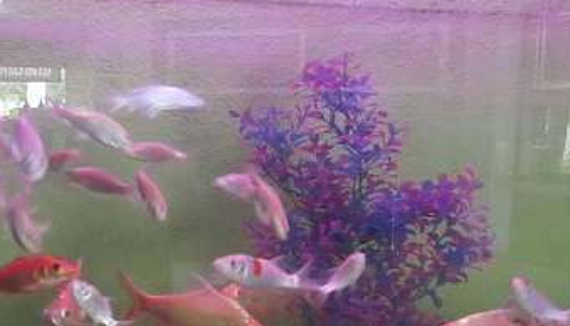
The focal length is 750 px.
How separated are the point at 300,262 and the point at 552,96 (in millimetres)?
847

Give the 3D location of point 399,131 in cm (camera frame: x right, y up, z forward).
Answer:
(28, 7, 189)

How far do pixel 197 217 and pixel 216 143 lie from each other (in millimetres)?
169

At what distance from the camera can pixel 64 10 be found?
1511mm

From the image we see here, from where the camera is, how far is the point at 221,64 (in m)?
1.66

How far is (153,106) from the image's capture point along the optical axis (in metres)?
1.58

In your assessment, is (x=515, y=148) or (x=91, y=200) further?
(x=515, y=148)

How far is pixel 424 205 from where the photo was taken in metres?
1.93

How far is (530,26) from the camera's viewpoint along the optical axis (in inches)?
77.5

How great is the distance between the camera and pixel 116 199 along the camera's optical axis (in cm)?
160

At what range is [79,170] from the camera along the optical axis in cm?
155

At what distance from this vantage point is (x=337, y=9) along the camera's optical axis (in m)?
1.75

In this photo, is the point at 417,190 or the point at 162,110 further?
the point at 417,190

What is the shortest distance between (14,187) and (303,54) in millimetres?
714

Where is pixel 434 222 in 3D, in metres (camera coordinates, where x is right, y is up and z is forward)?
(0.38, -0.15, 1.94)

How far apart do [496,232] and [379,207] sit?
13.7 inches

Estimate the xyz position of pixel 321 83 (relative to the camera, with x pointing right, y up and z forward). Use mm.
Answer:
(84, 185, 1780)

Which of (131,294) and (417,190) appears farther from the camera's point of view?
(417,190)

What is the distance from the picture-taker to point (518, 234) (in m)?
2.00

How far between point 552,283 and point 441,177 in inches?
17.8

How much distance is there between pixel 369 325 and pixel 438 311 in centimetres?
22
